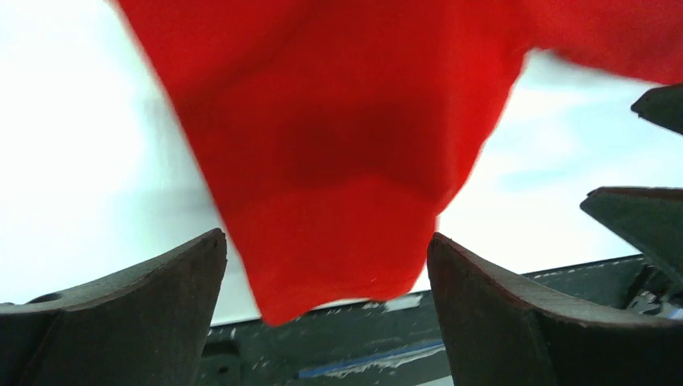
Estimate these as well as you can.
Q1. Distance from camera to the red t-shirt at (338,121): does it exceed 13 inches? Answer in JSON.
A1. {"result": false}

Q2. distance from camera to the surface at (676,182) in inches? Answer in JSON.
A2. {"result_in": 11.7}

Q3. is the surface at (349,141) behind the surface at (481,199) depth-wise
Answer in JSON.
A3. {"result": false}

Q4. Depth reading at the surface at (36,133) in inches? Answer in JSON.
A4. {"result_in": 5.0}

Q5. Give an estimate of the distance between the red t-shirt at (338,121) and the surface at (36,133). Use inches. Answer in JSON.
A5. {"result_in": 4.6}

Q6. Based on this photo, what's the distance between the surface at (481,199) and the surface at (227,168) in inches? Answer in JSON.
A6. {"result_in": 6.3}

Q7. In this photo, does the surface at (227,168) lie less than 11 inches from the point the shot was taken from? Answer in JSON.
A7. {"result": true}

Q8. Please tell me whether the surface at (364,201) or the surface at (647,286) is farther from the camera. Answer in JSON.
A8. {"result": "surface at (647,286)"}

